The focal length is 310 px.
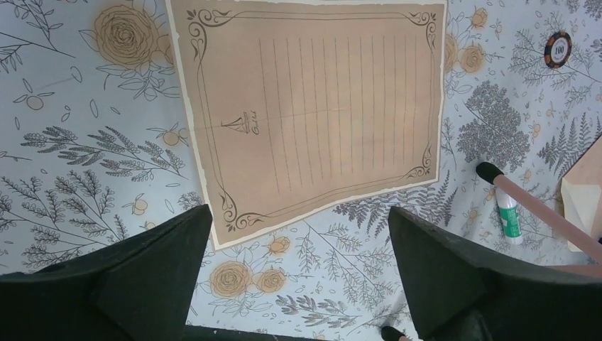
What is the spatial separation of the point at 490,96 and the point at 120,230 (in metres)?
0.393

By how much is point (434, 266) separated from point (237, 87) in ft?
0.630

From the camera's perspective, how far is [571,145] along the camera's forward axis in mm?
403

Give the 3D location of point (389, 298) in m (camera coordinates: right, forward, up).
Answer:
(0.105, 0.366, -0.150)

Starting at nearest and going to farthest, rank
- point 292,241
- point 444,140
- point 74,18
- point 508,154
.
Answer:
point 74,18 → point 292,241 → point 444,140 → point 508,154

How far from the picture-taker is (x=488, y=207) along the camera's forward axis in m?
0.381

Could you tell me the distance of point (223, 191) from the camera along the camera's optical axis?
234 mm

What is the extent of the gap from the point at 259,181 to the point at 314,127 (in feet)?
0.234

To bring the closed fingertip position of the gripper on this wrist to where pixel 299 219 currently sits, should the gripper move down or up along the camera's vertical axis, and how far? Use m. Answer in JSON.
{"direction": "down", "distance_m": 0.025}

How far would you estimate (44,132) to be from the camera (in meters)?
0.215

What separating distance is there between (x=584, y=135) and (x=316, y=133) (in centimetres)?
39.0

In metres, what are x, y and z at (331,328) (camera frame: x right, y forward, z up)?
(0.033, 0.348, -0.177)

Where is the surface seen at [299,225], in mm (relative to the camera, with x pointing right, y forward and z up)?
(-3, 300, -51)

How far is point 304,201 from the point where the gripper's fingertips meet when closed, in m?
0.131

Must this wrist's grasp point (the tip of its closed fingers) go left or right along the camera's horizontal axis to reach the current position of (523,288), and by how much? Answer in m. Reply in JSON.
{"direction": "right", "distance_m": 0.045}

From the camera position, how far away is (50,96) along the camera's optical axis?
0.691 ft

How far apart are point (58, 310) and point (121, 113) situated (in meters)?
0.204

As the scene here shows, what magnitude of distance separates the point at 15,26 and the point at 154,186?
0.134 metres

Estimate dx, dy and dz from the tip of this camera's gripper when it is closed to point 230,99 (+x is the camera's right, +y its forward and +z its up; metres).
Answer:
(-0.053, 0.084, 0.075)

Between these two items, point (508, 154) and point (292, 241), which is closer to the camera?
point (292, 241)

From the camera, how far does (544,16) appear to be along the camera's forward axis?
333 mm

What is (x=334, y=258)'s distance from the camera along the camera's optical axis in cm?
32.4

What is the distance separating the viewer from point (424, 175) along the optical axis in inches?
13.18

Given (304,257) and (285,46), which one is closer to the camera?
(285,46)

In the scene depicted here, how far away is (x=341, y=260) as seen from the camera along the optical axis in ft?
1.076

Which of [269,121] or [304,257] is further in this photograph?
[304,257]

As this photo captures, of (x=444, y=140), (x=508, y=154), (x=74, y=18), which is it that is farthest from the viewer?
(x=508, y=154)
